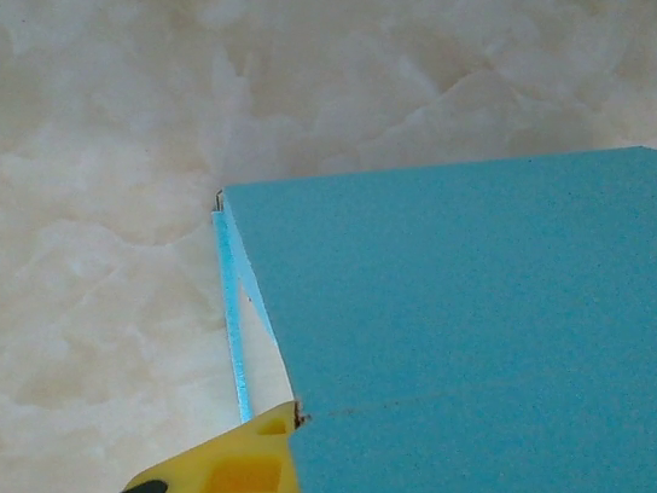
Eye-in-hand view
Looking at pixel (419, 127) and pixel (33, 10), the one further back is pixel (419, 127).
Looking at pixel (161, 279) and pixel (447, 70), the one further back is pixel (447, 70).
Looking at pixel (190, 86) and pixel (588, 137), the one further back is pixel (588, 137).
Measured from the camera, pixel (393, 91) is 8.7 inches away.
